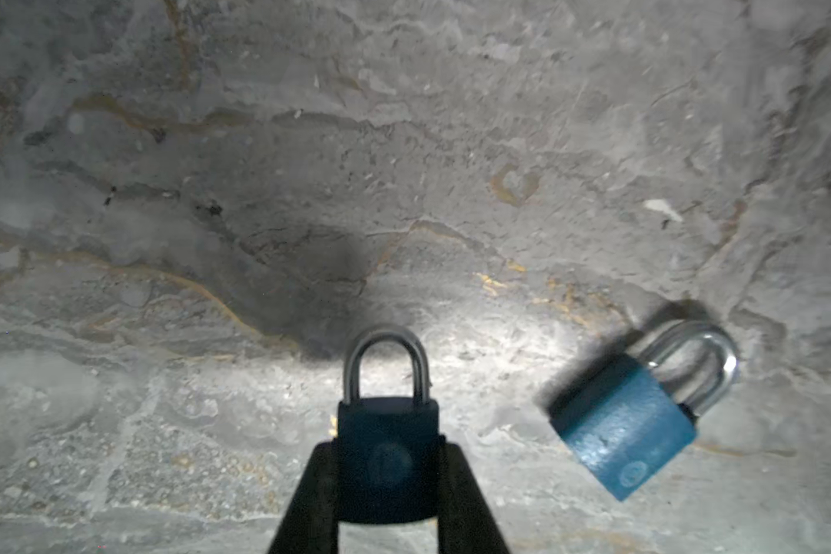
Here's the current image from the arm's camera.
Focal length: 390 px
Which way, left or right, is the wrong direction to pan the camera to centre the silver shackle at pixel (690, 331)?
Left.
Would the horizontal pixel coordinate of the centre be larger than that of the silver shackle?
No.
